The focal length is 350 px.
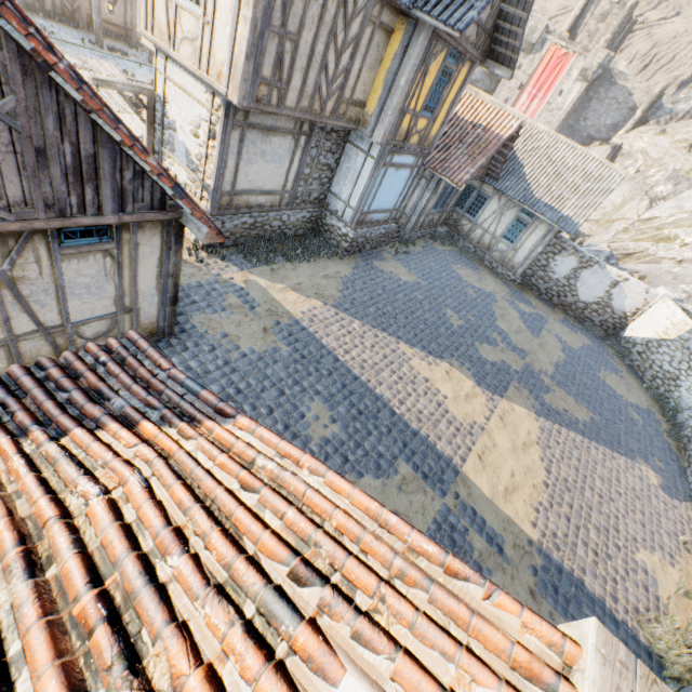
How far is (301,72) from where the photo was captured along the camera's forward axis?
818cm

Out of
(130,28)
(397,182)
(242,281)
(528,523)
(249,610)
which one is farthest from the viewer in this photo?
(130,28)

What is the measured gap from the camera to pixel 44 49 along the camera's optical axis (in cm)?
280

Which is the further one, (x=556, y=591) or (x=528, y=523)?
(x=528, y=523)

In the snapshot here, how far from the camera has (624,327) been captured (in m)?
18.2

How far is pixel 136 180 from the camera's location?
15.3 feet

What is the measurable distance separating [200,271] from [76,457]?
26.4ft

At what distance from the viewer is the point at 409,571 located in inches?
73.3

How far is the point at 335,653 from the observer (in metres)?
1.52

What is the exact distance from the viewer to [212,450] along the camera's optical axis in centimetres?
238

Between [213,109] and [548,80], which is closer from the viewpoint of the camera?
[213,109]

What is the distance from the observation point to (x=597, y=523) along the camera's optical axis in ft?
28.5

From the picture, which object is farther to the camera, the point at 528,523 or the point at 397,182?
the point at 397,182

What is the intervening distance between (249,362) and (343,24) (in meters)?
8.24

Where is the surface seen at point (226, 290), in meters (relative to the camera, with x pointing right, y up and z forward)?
(-3.23, 1.51, 9.37)

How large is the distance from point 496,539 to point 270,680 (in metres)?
7.29

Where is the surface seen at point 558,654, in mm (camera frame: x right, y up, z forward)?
(1008, -1465, 1642)

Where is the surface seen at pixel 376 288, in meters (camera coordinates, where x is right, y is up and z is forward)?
(1.13, 2.12, 12.68)

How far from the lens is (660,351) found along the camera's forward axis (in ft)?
53.5

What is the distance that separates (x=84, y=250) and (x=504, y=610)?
626 cm

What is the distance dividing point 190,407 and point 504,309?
1584 centimetres

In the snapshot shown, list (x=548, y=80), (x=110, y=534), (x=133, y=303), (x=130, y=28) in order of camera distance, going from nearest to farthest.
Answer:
(x=110, y=534) < (x=133, y=303) < (x=130, y=28) < (x=548, y=80)

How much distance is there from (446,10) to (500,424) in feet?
35.0
